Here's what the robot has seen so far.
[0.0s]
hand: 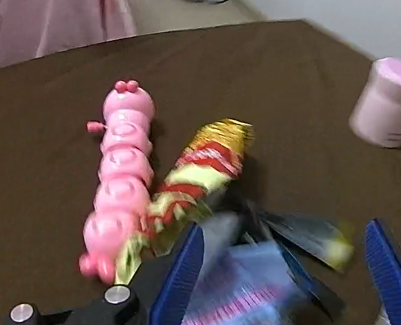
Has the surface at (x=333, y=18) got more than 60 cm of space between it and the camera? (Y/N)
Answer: Y
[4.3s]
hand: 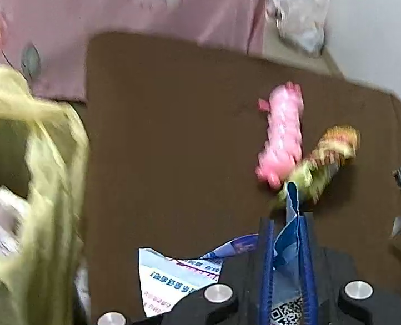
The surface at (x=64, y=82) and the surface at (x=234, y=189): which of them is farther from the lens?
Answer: The surface at (x=64, y=82)
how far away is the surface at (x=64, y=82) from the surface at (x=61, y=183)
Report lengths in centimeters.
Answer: 39.5 cm
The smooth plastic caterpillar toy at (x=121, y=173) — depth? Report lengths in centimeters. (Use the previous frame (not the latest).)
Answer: 19.6 cm
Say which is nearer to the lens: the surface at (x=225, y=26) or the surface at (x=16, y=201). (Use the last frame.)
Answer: The surface at (x=16, y=201)
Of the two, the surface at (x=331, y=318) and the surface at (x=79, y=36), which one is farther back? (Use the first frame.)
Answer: The surface at (x=79, y=36)
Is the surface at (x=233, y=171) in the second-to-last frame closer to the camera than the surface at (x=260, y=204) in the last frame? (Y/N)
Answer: Y
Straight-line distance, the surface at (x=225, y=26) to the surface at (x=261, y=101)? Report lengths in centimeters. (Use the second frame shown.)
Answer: 22.0 cm
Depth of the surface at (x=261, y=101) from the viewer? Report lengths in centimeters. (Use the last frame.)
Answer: 36.8 cm
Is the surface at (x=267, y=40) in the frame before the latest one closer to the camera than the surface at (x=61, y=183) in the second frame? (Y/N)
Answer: N
